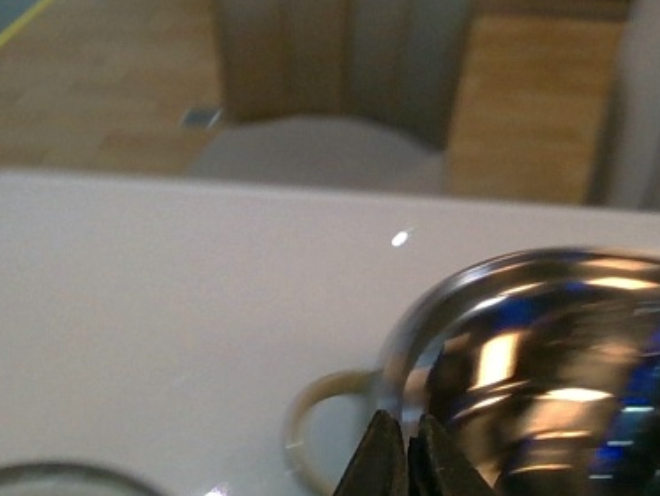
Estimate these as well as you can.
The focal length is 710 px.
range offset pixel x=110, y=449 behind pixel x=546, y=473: 76 millimeters
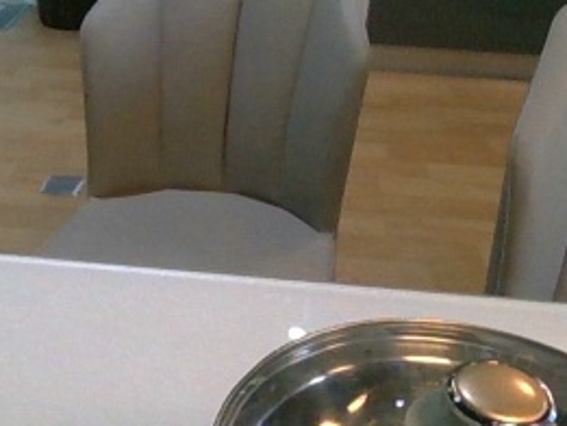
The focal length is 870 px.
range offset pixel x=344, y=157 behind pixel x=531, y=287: 212 millimeters
